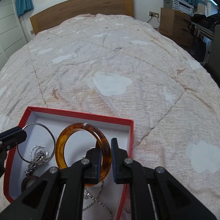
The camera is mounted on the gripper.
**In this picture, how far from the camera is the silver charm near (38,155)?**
143 mm

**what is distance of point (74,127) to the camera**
117 mm

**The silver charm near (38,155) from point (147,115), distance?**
213 mm

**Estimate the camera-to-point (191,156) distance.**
122 mm

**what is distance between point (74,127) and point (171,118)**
167 mm

